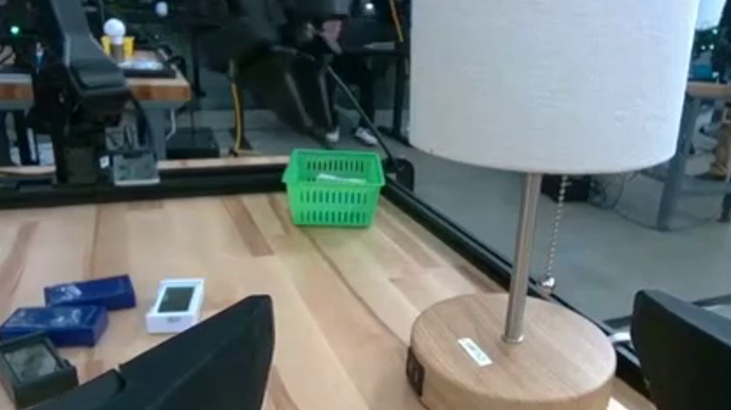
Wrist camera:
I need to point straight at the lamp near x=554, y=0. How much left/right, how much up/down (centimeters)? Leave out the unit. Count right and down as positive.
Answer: 5.3, -6.3
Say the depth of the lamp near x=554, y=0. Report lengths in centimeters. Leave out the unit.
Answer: 25.3
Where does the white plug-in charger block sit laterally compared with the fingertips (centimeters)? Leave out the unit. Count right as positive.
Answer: -19.0
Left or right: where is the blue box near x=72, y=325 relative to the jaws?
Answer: left
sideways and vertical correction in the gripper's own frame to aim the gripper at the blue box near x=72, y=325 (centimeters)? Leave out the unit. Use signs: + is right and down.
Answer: -25.1, 14.7
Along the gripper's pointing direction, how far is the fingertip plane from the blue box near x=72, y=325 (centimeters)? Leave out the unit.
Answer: 25.6
